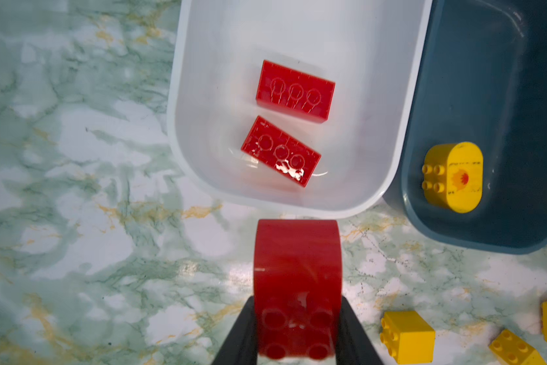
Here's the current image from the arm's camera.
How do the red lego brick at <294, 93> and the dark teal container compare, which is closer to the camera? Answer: The red lego brick sits closer.
